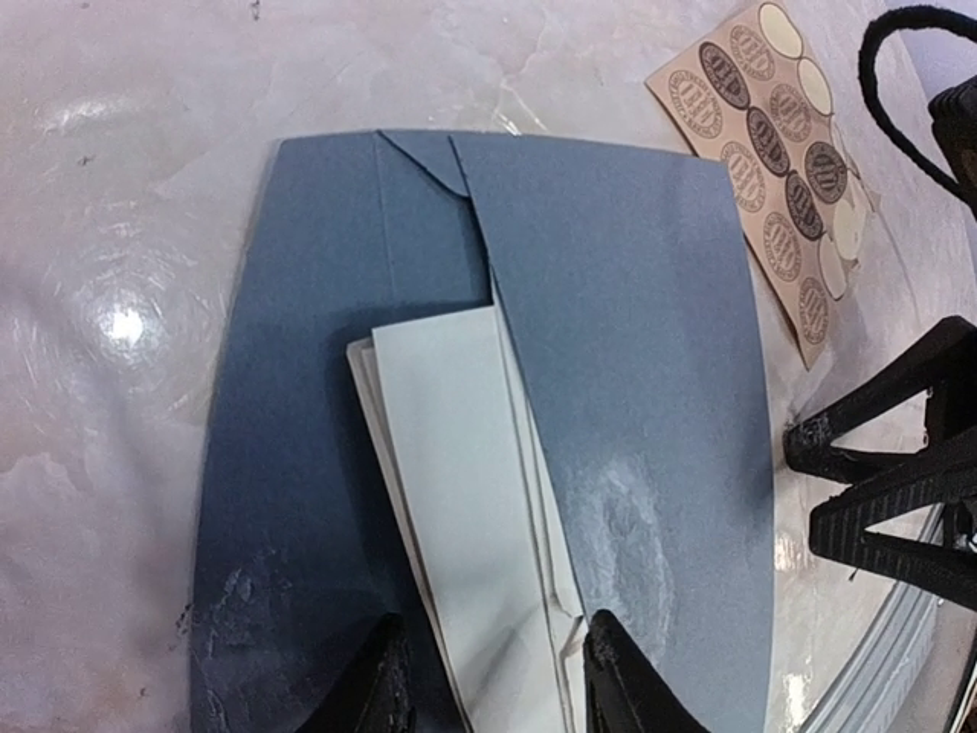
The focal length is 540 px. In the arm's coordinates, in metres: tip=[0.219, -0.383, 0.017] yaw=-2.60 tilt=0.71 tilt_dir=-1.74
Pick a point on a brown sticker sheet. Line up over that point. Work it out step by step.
Brown sticker sheet: at (748, 92)
Spot straight below the gripper: (487, 628)
Gap right in the image ~ 0.113 m
Gap up in the image ~ 0.151 m
Image right, in the arm's axes = (cos(yaw), sin(yaw)) = (cos(-2.60), sin(-2.60)) = (-0.857, -0.516)
Image up, in the arm's axes = (-sin(yaw), cos(yaw)) = (0.516, -0.857)
Move = gap right * image right + gap up * image up = 0.113 * (-0.857, -0.516) + 0.151 * (0.516, -0.857) = (-0.019, -0.188) m
Goal = tip + move = (0.219, -0.383) + (-0.019, -0.188) = (0.200, -0.571) m
Distance to move = sqrt((-0.019)**2 + (-0.188)**2) = 0.189 m
Lined up before moving (within 0.02 m)? 0.189 >= 0.02, so no
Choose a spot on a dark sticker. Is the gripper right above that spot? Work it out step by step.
Dark sticker: at (826, 168)
Spot straight below the gripper: (487, 628)
Gap right in the image ~ 0.166 m
Gap up in the image ~ 0.136 m
Image right, in the arm's axes = (cos(yaw), sin(yaw)) = (cos(-2.60), sin(-2.60)) = (-0.857, -0.516)
Image up, in the arm's axes = (-sin(yaw), cos(yaw)) = (0.516, -0.857)
Move = gap right * image right + gap up * image up = 0.166 * (-0.857, -0.516) + 0.136 * (0.516, -0.857) = (-0.072, -0.202) m
Goal = tip + move = (0.219, -0.383) + (-0.072, -0.202) = (0.147, -0.585) m
Distance to move = sqrt((-0.072)**2 + (-0.202)**2) = 0.214 m
Lined up (within 0.02 m)? 0.214 >= 0.02, so no
